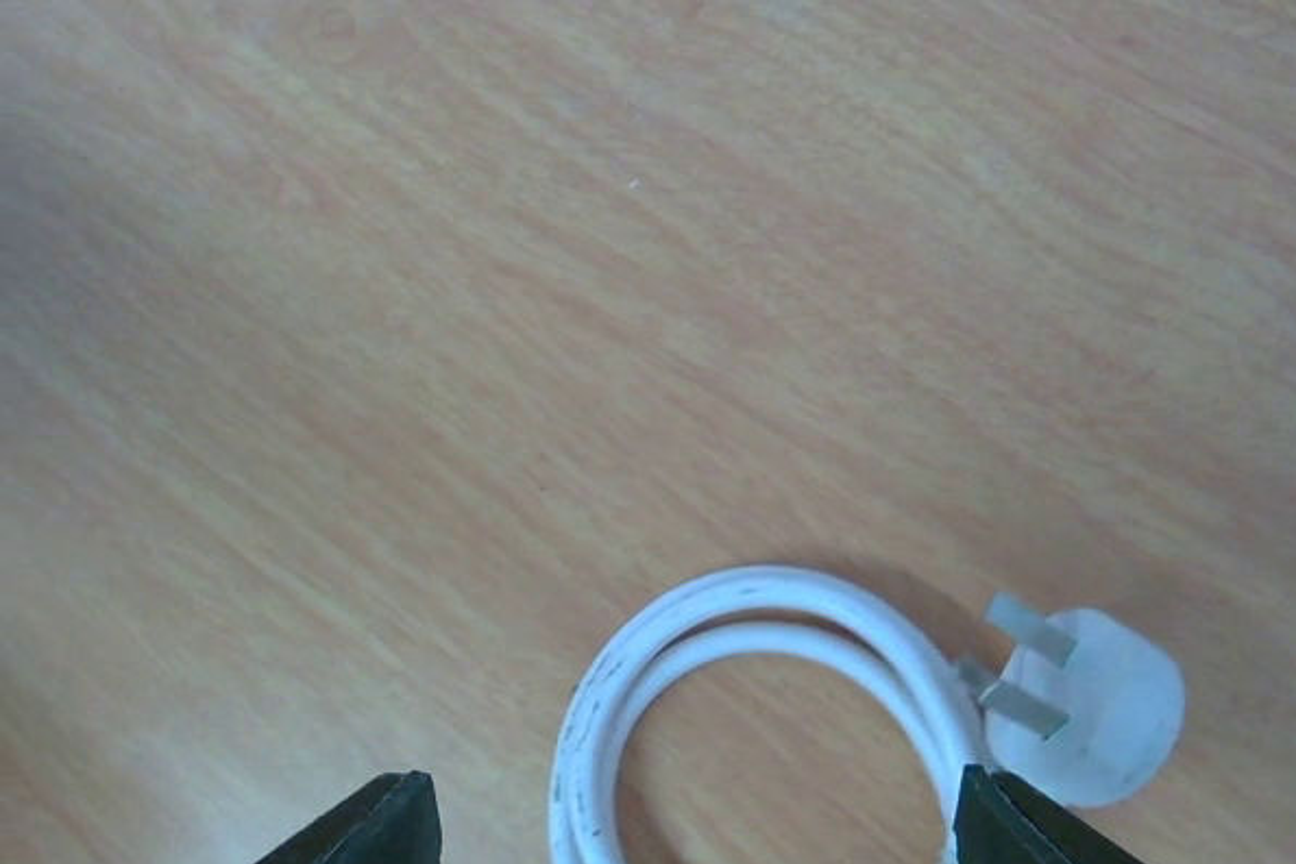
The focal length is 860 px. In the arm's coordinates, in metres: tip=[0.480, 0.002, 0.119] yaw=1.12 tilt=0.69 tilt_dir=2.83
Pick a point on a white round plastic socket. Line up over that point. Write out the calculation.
White round plastic socket: at (1120, 690)
Where the gripper would land: (751, 768)
Offset right in the picture ≈ 0.071 m
Offset up in the picture ≈ 0.016 m
Picture right, in the arm's axes = (cos(yaw), sin(yaw)) = (cos(1.12), sin(1.12)) = (0.436, 0.900)
Picture up, in the arm's axes = (-sin(yaw), cos(yaw)) = (-0.900, 0.436)
Move = offset right × picture right + offset up × picture up = 0.071 × (0.436, 0.900) + 0.016 × (-0.900, 0.436) = (0.017, 0.071) m
Target = tip + move = (0.480, 0.002) + (0.017, 0.071) = (0.497, 0.073) m
Distance to move = √(0.017² + 0.071²) = 0.073 m
Already lined up (within 0.02 m)? 0.073 ≥ 0.02, so no
